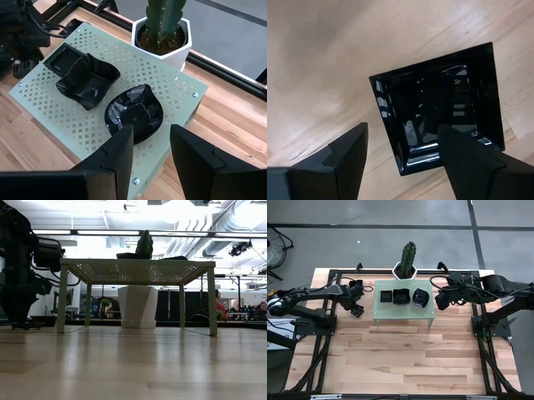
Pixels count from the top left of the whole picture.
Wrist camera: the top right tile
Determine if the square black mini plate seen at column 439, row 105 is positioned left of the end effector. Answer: No
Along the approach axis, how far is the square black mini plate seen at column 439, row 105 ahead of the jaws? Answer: About 0.6 cm.
